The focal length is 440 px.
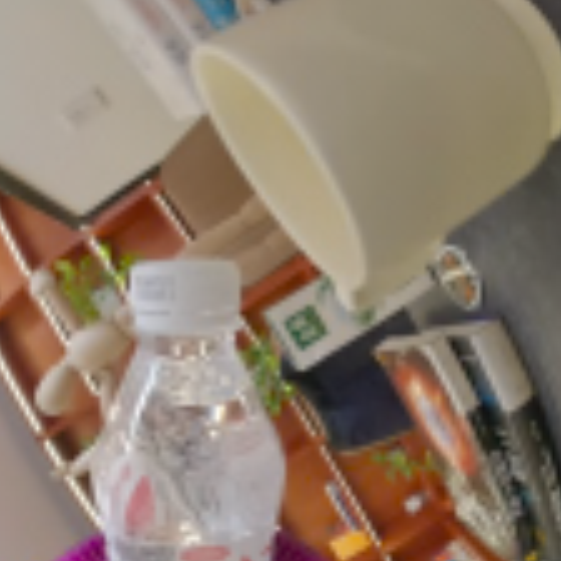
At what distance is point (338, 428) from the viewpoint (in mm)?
956

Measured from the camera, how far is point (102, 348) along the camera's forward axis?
312 mm

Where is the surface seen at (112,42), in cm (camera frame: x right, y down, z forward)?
(-28.0, -46.2, 69.2)

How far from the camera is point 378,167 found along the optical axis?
94 millimetres

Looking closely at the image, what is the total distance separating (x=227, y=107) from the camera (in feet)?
0.495

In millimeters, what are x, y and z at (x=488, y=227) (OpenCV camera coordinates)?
(123, -35, 234)

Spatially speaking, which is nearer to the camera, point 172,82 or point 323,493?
point 172,82

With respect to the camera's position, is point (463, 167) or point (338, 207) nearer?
point (463, 167)

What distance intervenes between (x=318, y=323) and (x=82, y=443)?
7.854ft

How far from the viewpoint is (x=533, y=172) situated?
171mm

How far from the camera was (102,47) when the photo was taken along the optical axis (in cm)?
68.5

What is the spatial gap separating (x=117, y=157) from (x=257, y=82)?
3.566 ft

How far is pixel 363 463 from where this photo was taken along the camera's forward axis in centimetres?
231.3

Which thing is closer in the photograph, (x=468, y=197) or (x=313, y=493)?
(x=468, y=197)

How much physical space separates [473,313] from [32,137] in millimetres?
856

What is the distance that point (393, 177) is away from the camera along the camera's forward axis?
9.6 cm

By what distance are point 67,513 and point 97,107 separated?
2222 millimetres

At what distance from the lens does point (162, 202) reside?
93.35 inches

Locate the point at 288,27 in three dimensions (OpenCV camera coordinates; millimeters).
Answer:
(5, -64, 97)

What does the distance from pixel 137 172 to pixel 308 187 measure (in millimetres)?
1149

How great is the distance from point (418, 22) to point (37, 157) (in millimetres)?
953

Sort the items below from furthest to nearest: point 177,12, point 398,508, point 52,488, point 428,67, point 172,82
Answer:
1. point 398,508
2. point 52,488
3. point 172,82
4. point 177,12
5. point 428,67

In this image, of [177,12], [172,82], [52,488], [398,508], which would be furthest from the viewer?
[398,508]
